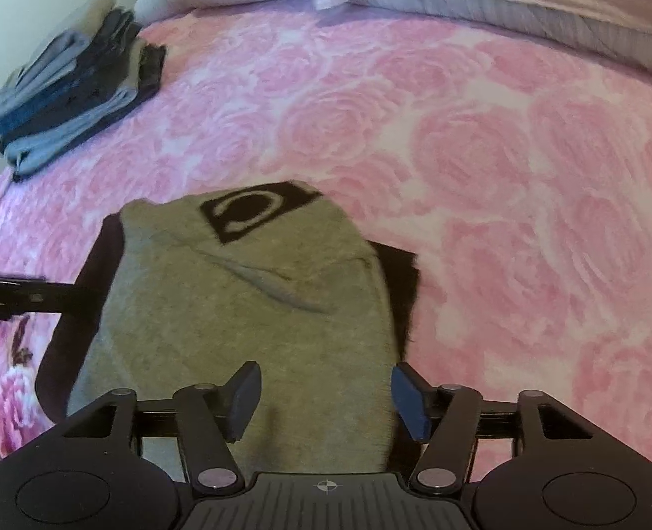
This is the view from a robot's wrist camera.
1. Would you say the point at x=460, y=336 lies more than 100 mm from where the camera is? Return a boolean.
true
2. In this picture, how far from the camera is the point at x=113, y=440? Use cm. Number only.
6.1
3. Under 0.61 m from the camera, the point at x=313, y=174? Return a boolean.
true
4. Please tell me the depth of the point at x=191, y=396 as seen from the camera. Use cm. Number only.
8.8
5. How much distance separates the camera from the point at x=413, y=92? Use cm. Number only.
40.2
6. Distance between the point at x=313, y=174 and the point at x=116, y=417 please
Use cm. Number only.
32.4
